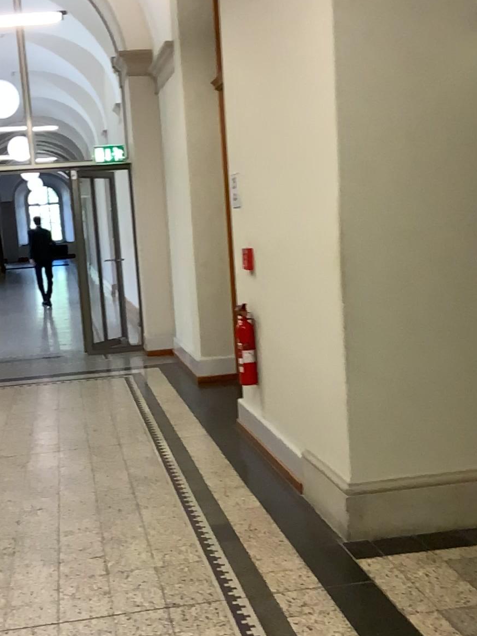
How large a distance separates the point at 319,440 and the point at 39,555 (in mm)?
1396

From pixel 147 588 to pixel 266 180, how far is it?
2.40 m

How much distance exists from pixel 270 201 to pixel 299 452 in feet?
4.53

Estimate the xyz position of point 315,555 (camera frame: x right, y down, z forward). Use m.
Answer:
(0.32, 0.99, 3.64)

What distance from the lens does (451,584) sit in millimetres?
3297

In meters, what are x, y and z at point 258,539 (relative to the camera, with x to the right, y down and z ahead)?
(0.09, 0.98, 3.84)

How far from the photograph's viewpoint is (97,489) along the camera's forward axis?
4.70 meters

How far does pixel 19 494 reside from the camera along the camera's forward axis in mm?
4693

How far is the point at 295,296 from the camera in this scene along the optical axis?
4451 mm

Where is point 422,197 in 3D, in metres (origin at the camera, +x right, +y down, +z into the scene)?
(0.78, -0.51, 3.78)

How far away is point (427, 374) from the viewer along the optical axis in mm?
3866

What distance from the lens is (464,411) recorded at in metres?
3.92

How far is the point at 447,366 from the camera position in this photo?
388cm

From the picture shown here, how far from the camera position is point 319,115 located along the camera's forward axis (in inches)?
147

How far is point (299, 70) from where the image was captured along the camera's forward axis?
12.9 feet
